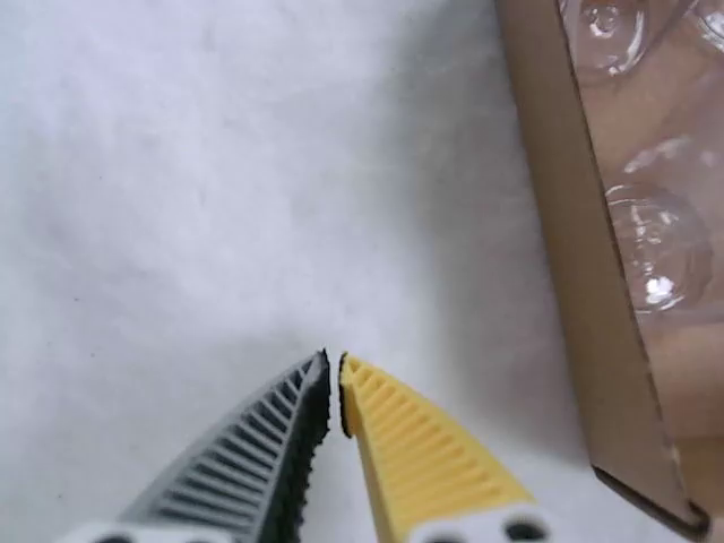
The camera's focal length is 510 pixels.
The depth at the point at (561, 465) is 16.8 cm.
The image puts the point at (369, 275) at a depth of 17.7 cm.
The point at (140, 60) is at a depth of 19.1 cm.
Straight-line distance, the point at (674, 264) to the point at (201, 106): 17.1 cm.
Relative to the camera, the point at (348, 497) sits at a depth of 18.0 cm.
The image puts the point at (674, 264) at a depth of 16.5 cm.
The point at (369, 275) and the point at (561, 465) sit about 8.9 cm from each other.
